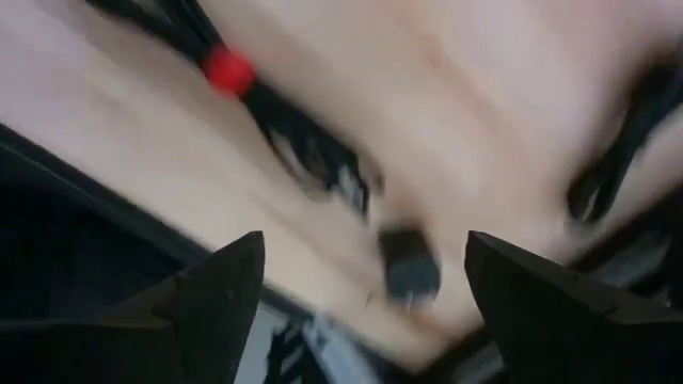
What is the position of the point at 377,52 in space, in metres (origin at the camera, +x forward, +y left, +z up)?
(0.179, -0.019, 0.071)

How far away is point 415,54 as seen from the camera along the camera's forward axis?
0.590 feet

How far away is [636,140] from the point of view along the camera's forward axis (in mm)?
199

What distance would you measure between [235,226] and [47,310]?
0.532 feet

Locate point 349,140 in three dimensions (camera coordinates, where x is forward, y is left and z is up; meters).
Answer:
(0.201, -0.005, 0.029)

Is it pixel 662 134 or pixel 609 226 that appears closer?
pixel 662 134

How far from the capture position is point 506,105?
19.3 cm

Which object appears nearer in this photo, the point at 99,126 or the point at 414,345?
the point at 99,126

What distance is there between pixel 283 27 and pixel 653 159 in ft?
0.761

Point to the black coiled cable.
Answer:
(310,144)

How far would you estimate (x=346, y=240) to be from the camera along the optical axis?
233mm

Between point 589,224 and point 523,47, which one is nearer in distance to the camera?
point 523,47

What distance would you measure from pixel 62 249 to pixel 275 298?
146mm

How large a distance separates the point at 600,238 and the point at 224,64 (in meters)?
0.264

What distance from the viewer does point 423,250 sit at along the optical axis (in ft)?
0.671

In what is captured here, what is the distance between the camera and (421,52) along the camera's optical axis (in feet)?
0.589

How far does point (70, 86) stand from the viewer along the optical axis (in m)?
0.182

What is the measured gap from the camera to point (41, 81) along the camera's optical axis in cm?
18.0
